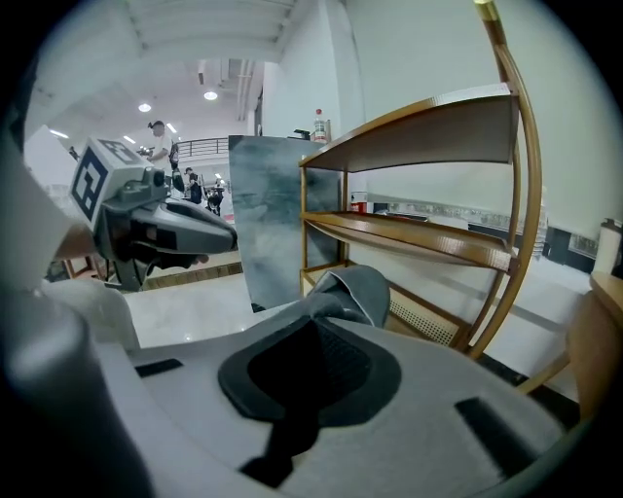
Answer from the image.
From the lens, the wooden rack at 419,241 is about 0.204 metres away.
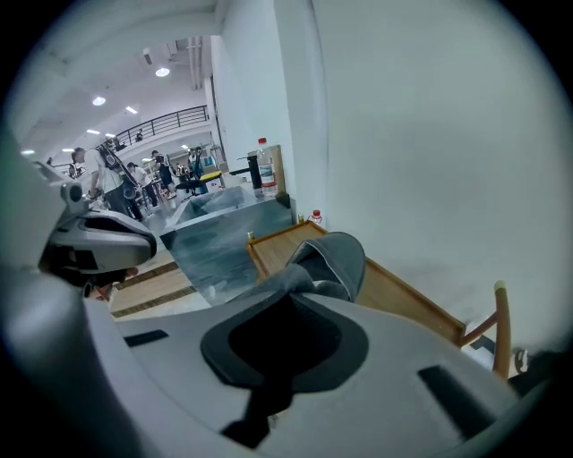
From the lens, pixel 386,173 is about 0.367 metres away.
